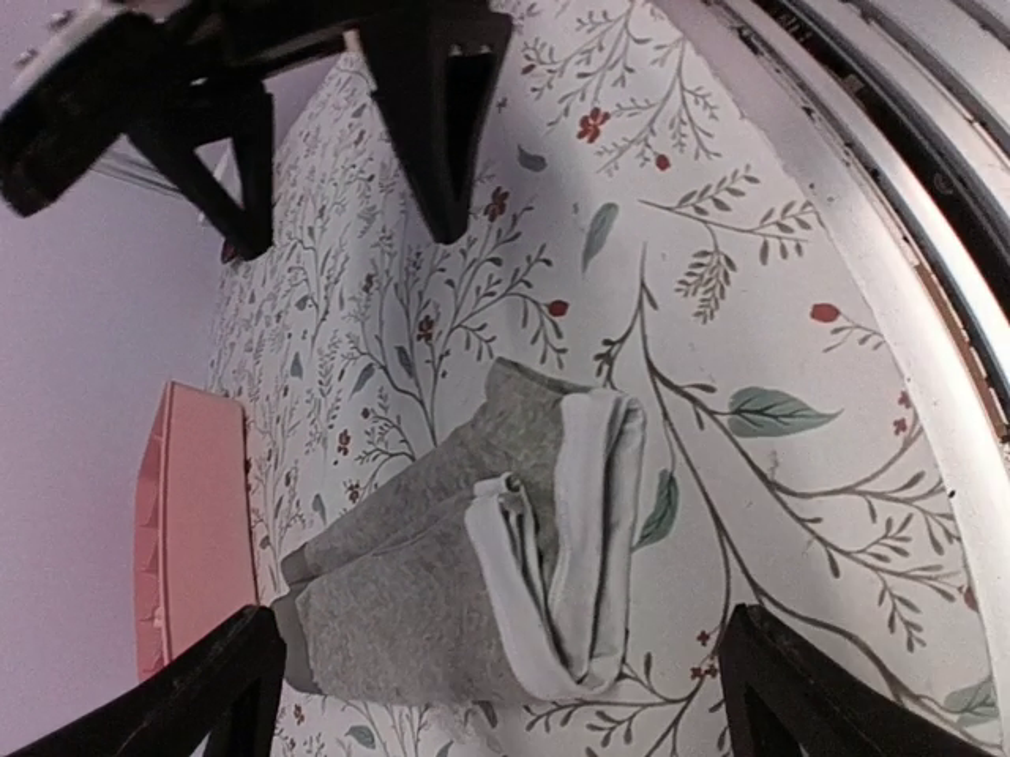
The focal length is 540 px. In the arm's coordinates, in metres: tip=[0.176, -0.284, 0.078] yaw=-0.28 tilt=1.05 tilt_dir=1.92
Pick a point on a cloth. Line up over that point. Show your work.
Cloth: at (493, 598)
Where the gripper would land: (686, 603)
Error right in the picture ≈ -0.055 m
Error up in the picture ≈ 0.002 m
Picture right, in the arm's axes = (cos(yaw), sin(yaw)) = (cos(-0.28), sin(-0.28)) = (0.961, -0.276)
Picture up, in the arm's axes = (-sin(yaw), cos(yaw)) = (0.276, 0.961)
Move = error right × picture right + error up × picture up = -0.055 × (0.961, -0.276) + 0.002 × (0.276, 0.961) = (-0.052, 0.017) m
Target = tip + move = (0.176, -0.284) + (-0.052, 0.017) = (0.124, -0.267) m
Distance to move = √((-0.052)² + 0.017²) = 0.055 m
Already lined up (within 0.02 m)? 0.055 ≥ 0.02, so no
